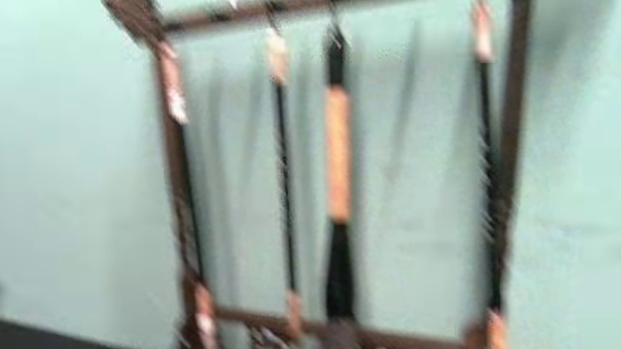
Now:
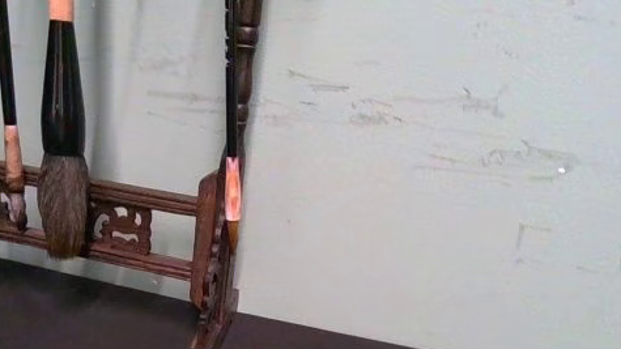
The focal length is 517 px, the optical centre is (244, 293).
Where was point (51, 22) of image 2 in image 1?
[333, 224]
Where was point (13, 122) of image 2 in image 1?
[295, 291]
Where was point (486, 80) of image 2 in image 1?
out of view
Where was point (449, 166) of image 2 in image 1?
out of view
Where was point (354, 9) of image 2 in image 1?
[607, 160]
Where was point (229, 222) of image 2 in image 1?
out of view
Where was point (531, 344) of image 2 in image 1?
out of view
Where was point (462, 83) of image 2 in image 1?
out of view
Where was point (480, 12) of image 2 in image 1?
out of view
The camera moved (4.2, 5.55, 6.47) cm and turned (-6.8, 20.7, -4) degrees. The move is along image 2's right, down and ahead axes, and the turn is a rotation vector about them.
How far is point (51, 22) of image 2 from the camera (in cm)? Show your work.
In image 1: (333, 224)
Lens distortion: small
Without the rotation = (333, 224) rotated by (6.8, -20.7, 4) degrees = (151, 159)
Disparity in y = 159 - 22 = 137 px
Pixels from centre = 159 - 293 = -134 px
Depth = (focal length * move down - pixels from centre * move ahead) / disparity = (517 * 5.55 - (-134) * 6.47) / 137 = (2869.35 - (-866.98)) / 137 = 3736.33 / 137 = 27.3 cm
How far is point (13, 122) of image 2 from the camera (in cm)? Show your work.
In image 1: (295, 291)
Lens distortion: small
Without the rotation = (295, 291) rotated by (6.8, -20.7, 4) degrees = (107, 225)
Disparity in y = 225 - 122 = 103 px
Pixels from centre = 225 - 293 = -68 px
Depth = (focal length * move down - pixels from centre * move ahead) / disparity = (517 * 5.55 - (-68) * 6.47) / 103 = (2869.35 - (-439.96)) / 103 = 3309.31 / 103 = 32.1 cm
